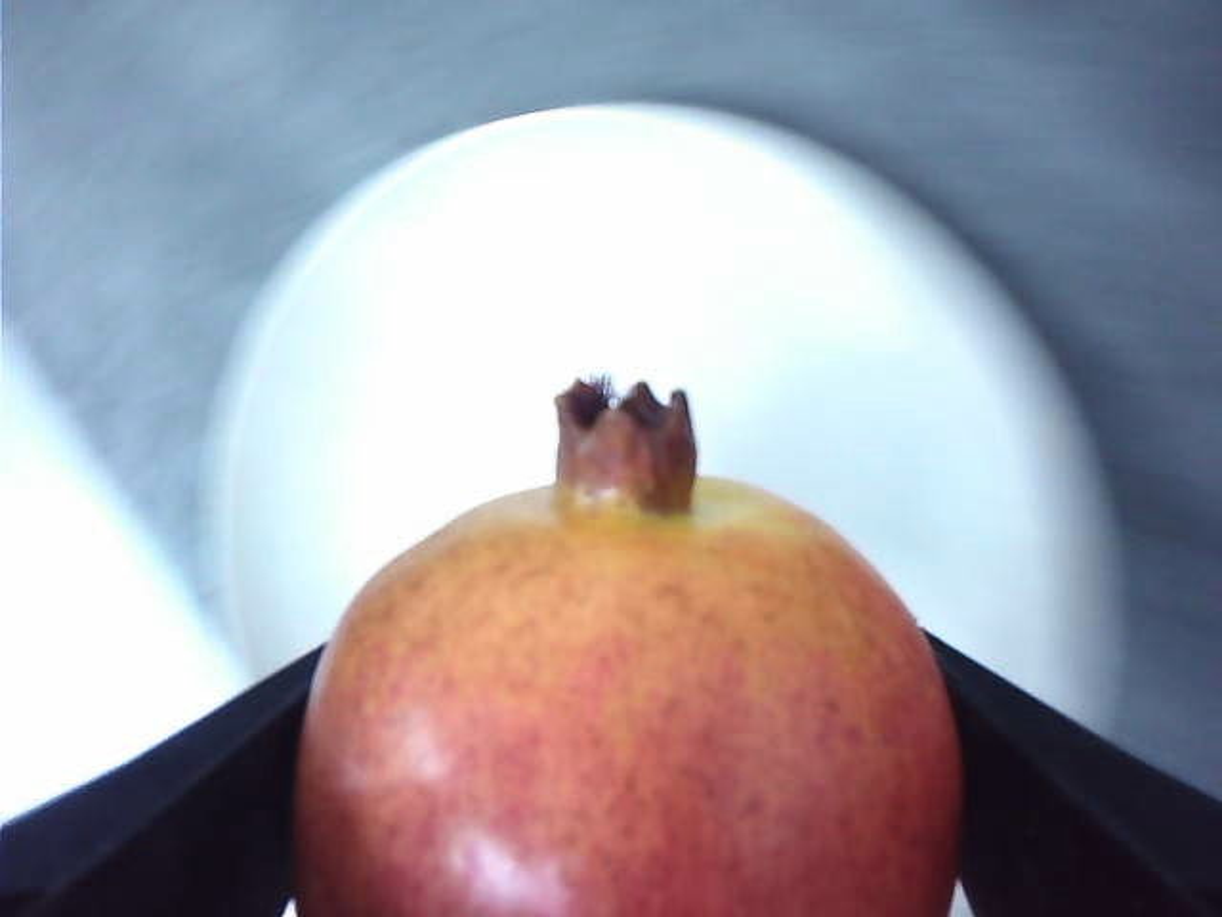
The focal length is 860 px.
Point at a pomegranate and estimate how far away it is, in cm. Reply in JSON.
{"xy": [634, 692], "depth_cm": 7.5}
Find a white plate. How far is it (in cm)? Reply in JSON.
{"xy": [697, 249], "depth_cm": 19.3}
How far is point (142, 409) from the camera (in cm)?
26.4
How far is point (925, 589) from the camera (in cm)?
18.8
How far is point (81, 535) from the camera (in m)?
0.28
